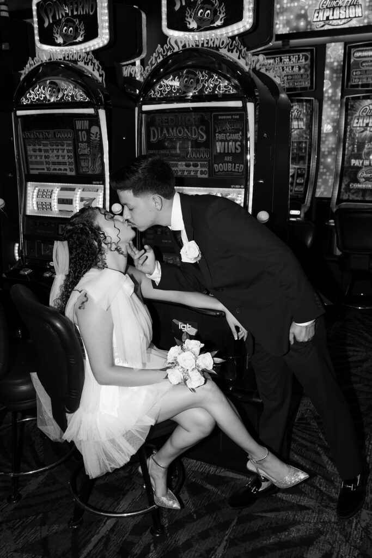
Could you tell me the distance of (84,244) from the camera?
219 centimetres

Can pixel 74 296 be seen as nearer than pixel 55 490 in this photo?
Yes

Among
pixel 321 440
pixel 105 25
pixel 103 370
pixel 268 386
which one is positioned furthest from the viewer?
pixel 105 25

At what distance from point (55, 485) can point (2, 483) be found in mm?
295

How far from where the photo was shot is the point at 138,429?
6.92ft

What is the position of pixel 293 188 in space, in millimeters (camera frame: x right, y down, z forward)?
(1397, -1181, 6547)

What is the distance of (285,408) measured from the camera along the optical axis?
8.26ft

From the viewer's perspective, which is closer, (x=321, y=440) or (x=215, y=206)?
(x=215, y=206)

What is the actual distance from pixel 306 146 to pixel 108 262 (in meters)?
4.81

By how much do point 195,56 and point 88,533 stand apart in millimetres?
2822

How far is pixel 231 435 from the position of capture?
2262 millimetres

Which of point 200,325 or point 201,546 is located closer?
point 201,546

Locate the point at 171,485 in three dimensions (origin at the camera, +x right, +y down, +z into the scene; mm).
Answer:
(-73, 1068, 2604)

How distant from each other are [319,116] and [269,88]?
10.7 feet

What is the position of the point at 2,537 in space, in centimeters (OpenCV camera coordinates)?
(-84, 119, 231)

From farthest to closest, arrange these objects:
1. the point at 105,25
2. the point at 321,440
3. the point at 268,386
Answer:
the point at 105,25, the point at 321,440, the point at 268,386

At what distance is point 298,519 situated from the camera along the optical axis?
7.80ft

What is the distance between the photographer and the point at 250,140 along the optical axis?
3.17 meters

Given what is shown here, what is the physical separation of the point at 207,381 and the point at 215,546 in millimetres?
741

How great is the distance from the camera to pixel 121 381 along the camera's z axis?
6.86ft

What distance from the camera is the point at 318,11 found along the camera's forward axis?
592 centimetres

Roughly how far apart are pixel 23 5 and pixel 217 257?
624 centimetres

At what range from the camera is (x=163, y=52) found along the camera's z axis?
3.51m
